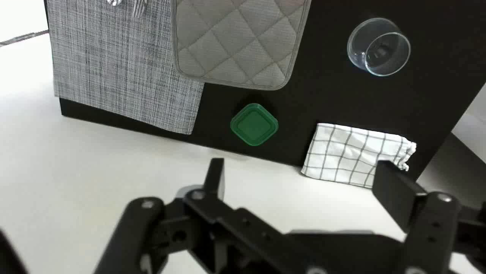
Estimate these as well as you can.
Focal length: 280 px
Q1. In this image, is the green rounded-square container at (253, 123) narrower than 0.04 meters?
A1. Nope.

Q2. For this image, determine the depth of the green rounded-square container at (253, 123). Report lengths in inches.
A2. 24.4 inches.

